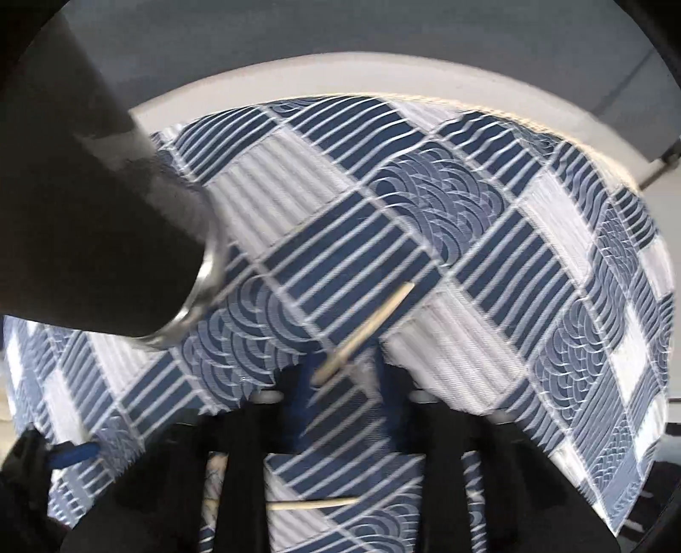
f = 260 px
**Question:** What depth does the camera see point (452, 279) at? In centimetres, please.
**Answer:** roughly 14.2 cm

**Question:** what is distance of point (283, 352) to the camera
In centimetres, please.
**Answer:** roughly 13.6 cm

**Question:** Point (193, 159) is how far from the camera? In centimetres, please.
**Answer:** roughly 16.9 cm

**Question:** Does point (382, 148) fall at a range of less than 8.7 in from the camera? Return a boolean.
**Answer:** true

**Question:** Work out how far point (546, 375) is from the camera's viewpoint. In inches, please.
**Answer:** roughly 4.9 in

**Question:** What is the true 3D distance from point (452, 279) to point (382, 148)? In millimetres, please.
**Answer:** roughly 100 mm

